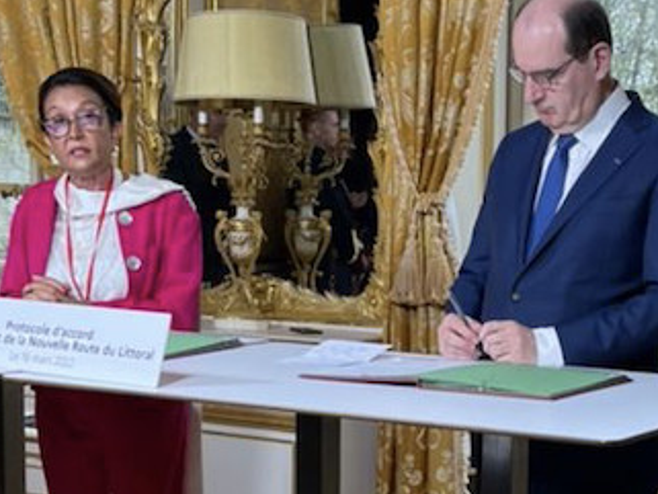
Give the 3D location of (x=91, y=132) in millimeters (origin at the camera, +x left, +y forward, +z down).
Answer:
(479, 3313, -231)

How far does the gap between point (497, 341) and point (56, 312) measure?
2.29 feet

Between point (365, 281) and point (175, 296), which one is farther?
point (365, 281)

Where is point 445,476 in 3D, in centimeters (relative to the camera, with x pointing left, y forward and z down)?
(-32, 428, 62)

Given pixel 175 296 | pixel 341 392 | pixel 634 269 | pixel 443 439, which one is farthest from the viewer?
pixel 443 439

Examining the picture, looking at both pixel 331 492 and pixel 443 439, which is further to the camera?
pixel 443 439

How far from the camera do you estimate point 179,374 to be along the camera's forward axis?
2467 mm

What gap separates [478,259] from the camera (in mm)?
3049

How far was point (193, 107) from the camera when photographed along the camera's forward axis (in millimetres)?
4819

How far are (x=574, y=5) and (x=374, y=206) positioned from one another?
6.68 feet

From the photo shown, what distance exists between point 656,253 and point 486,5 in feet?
5.18

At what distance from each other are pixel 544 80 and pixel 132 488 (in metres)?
1.30

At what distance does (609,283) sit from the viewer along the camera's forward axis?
275 cm

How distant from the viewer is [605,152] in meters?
2.76

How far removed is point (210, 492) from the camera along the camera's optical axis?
468cm

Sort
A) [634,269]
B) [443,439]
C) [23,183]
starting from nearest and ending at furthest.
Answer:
1. [634,269]
2. [443,439]
3. [23,183]

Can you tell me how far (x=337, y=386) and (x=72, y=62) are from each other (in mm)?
2819

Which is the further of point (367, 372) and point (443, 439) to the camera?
point (443, 439)

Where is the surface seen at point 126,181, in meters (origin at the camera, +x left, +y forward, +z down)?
(0.43, 3.47, -0.14)

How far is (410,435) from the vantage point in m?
4.24

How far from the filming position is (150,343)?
7.59ft

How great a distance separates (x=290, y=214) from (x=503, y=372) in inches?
97.9

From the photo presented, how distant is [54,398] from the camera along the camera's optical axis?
135 inches
